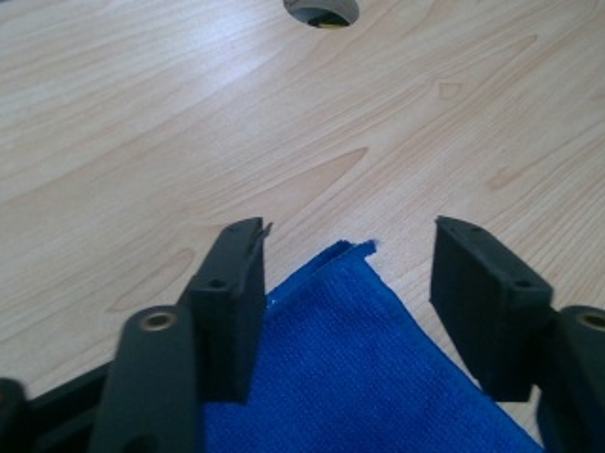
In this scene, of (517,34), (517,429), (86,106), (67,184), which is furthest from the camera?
(517,34)

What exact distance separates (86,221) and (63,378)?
60mm

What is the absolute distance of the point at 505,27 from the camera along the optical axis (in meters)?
0.28

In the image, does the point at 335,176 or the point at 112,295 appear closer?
the point at 112,295

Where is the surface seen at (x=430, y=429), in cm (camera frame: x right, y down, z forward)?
(4.3, 6.8, 13.7)

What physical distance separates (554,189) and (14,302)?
24.2cm

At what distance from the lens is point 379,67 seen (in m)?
0.24

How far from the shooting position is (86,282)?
150 mm

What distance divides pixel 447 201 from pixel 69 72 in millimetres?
194

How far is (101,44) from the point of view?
216 millimetres

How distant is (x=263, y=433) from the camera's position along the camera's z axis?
0.13 metres

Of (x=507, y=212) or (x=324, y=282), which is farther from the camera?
(x=507, y=212)

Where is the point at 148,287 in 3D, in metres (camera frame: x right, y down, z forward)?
(-0.057, 0.023, 0.152)

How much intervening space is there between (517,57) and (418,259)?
0.576ft

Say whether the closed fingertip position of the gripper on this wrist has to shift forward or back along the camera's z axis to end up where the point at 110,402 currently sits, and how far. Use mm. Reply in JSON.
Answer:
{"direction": "back", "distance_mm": 60}

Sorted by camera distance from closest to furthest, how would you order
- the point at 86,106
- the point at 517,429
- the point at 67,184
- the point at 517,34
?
the point at 517,429 → the point at 67,184 → the point at 86,106 → the point at 517,34

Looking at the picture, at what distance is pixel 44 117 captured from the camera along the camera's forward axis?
186 mm

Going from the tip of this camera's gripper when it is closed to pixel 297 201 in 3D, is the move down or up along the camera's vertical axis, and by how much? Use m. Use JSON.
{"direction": "up", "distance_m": 0.019}

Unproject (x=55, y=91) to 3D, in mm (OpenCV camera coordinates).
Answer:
(-117, -64, 195)

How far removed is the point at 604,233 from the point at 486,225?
0.202ft

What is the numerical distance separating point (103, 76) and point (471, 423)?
0.728 feet

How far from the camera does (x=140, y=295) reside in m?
0.15

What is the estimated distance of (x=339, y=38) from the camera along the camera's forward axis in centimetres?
24.6

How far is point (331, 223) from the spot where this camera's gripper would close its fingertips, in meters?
0.07

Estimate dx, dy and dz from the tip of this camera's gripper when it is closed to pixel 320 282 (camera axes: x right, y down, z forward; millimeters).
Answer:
(-4, 13, 38)

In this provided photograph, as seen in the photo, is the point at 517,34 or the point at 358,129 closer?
the point at 358,129

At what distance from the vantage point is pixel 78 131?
0.605 ft
